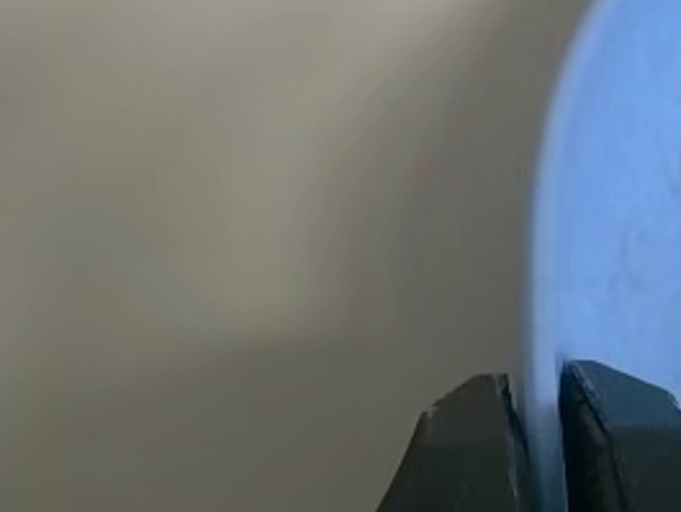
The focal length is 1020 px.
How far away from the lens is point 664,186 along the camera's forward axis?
12.1 cm

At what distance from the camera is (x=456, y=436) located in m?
0.078

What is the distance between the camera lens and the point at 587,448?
0.077m

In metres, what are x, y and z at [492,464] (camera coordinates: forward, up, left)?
(0.075, -0.016, -0.011)

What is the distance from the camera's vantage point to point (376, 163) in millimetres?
141

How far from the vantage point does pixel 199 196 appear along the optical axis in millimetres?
137

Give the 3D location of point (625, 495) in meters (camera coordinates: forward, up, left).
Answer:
(0.070, -0.017, -0.020)

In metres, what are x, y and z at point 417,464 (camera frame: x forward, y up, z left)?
(0.076, -0.016, -0.006)

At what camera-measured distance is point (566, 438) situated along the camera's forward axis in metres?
0.083

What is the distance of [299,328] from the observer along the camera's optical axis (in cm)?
12.7

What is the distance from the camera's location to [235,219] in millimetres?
135

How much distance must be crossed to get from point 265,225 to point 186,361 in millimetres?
22

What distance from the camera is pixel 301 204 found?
0.137 m
